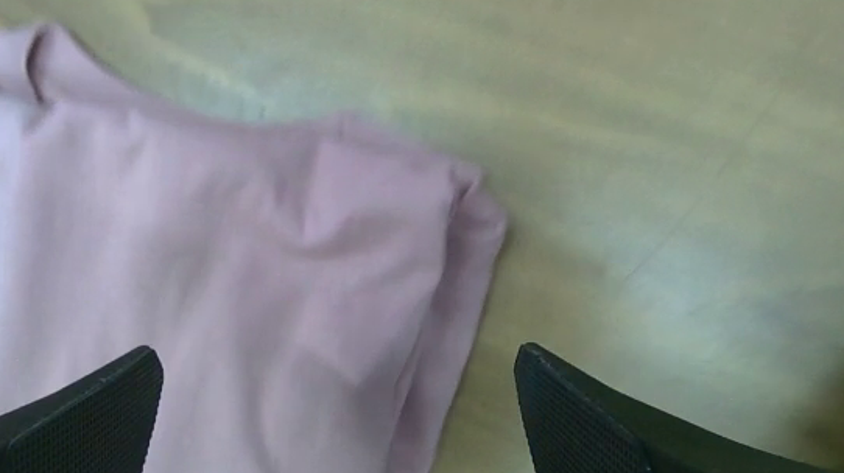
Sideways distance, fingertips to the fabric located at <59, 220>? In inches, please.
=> 3.7 in to the left
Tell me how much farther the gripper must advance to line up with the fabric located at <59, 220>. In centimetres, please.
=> 6.6 cm
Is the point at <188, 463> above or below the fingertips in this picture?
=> below
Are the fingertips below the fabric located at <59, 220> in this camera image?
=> yes
